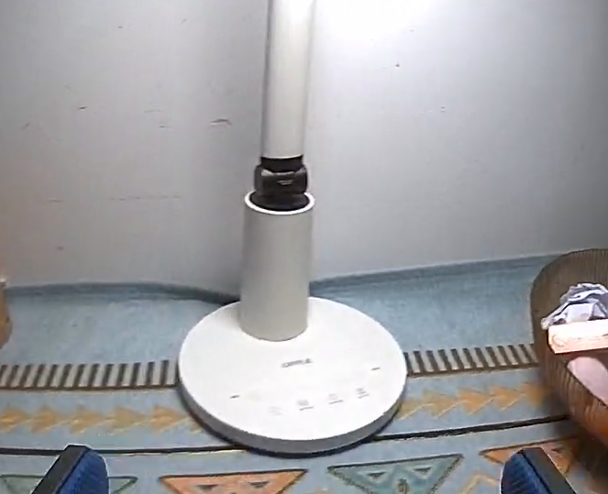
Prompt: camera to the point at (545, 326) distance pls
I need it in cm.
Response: I'd estimate 36.1 cm.

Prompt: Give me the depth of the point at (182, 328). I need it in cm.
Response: I'd say 43.1 cm.

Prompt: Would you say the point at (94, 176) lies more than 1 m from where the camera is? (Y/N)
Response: N

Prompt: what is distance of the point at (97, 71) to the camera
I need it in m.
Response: Somewhere near 0.378 m.

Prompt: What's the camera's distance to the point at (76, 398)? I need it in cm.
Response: I'd say 35.3 cm.

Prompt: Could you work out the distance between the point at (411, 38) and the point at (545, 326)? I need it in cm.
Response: Best guess: 23.0 cm.

